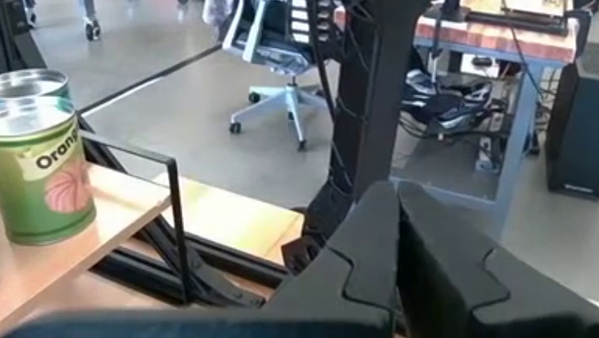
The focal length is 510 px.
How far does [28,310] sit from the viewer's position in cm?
38.4

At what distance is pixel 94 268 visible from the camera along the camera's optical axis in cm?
61.9

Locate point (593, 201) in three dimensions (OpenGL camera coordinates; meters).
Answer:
(1.341, -0.151, -2.176)

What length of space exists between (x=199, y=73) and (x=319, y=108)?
98.7 cm

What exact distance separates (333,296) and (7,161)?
395 mm

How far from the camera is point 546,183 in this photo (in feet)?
7.55

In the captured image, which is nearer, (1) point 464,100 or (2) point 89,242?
(2) point 89,242

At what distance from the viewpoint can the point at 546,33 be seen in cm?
151.9

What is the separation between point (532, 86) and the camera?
152.8 cm

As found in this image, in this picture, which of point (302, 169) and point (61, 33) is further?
point (61, 33)

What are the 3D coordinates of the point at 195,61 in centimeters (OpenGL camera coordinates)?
(-74.0, 77.9, -363.3)

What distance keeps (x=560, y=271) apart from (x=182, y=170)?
1.65 meters

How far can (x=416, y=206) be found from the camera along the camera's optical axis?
0.09 metres

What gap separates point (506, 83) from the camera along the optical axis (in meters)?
2.40

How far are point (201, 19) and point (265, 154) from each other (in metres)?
2.44

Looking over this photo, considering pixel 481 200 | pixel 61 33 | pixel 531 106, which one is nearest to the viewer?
pixel 531 106

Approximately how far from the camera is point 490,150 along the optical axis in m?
2.02

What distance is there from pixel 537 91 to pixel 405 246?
1.65 meters

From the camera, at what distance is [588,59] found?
2236 millimetres

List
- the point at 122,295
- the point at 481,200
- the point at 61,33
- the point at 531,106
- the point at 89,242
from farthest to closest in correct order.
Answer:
the point at 61,33, the point at 481,200, the point at 531,106, the point at 122,295, the point at 89,242

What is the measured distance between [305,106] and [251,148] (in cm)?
52.3

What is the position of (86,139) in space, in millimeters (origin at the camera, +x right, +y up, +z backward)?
(-219, 32, -540)

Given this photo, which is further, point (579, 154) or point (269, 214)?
point (579, 154)
